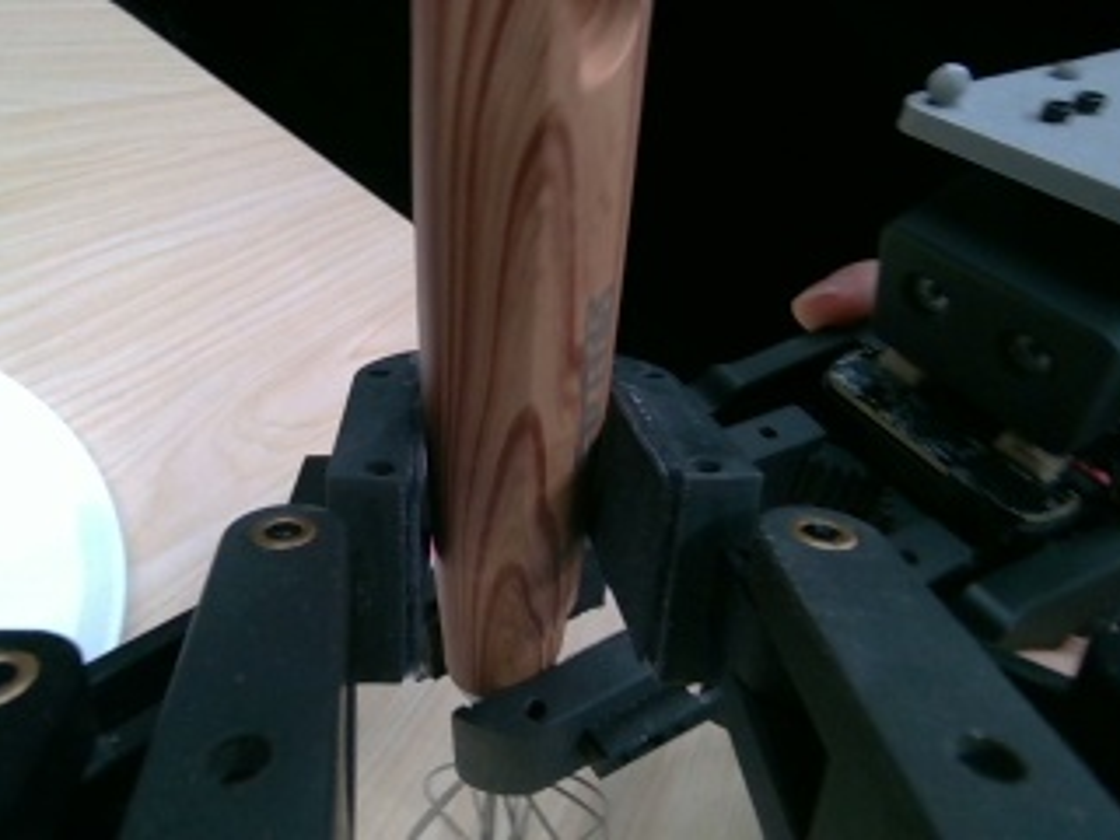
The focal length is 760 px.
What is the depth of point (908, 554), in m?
0.131
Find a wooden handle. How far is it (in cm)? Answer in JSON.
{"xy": [526, 64], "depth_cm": 7.1}
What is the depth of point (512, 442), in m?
0.090
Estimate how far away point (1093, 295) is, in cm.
11.1
